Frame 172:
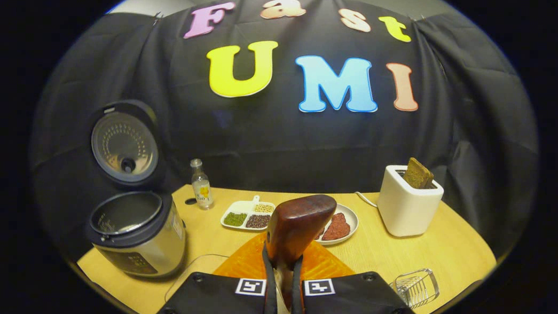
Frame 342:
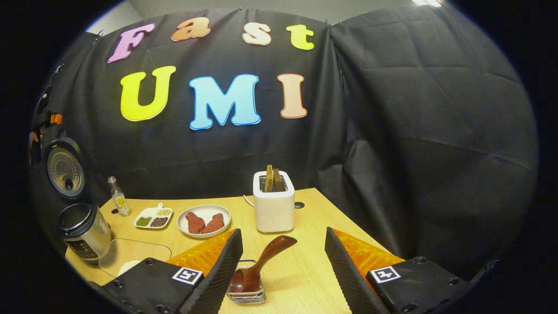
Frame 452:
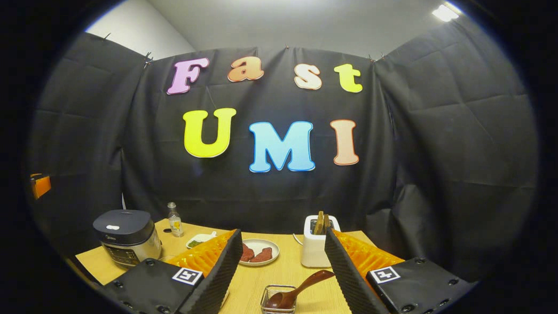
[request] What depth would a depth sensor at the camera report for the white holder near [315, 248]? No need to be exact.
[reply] 459 mm
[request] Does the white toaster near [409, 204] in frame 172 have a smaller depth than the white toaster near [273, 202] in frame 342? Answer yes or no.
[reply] yes
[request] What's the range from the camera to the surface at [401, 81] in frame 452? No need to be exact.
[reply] 763 mm
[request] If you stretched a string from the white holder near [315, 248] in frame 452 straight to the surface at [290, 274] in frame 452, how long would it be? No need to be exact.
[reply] 143 mm
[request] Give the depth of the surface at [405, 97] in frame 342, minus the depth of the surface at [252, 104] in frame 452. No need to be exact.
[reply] -406 mm
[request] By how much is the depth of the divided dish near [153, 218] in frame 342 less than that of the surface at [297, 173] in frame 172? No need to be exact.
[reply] 274 mm
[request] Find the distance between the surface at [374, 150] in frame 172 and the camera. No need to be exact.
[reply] 734 mm
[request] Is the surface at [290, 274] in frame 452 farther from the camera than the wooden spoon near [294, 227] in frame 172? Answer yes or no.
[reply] yes
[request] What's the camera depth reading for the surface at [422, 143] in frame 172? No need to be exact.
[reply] 695 mm
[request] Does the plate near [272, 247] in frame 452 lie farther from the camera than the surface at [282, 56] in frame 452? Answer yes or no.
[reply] no
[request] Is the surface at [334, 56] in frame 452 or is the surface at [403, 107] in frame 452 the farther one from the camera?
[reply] the surface at [334, 56] in frame 452
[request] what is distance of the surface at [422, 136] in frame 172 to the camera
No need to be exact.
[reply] 689 mm
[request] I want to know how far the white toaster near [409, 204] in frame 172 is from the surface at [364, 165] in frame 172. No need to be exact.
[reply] 475 mm
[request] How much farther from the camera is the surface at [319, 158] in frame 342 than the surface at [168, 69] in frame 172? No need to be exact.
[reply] 399 mm
